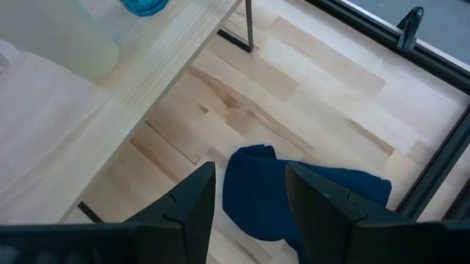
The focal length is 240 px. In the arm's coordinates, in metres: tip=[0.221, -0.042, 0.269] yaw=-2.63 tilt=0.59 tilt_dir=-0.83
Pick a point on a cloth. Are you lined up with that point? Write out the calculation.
Cloth: at (255, 202)
Going straight down, the gripper lands at: (267, 181)
Error right in the image ≈ -0.018 m
Error up in the image ≈ -0.029 m
Image right, in the arm's axes = (cos(yaw), sin(yaw)) = (cos(-2.63), sin(-2.63)) = (-0.872, -0.490)
Image up, in the arm's axes = (-sin(yaw), cos(yaw)) = (0.490, -0.872)
Move = error right * image right + error up * image up = -0.018 * (-0.872, -0.490) + (-0.029) * (0.490, -0.872) = (0.001, 0.034) m
Goal = tip + move = (0.221, -0.042) + (0.001, 0.034) = (0.222, -0.008) m
Length of the move = sqrt(0.001^2 + 0.034^2) = 0.034 m
Lined up (within 0.02 m)? 0.034 >= 0.02, so no
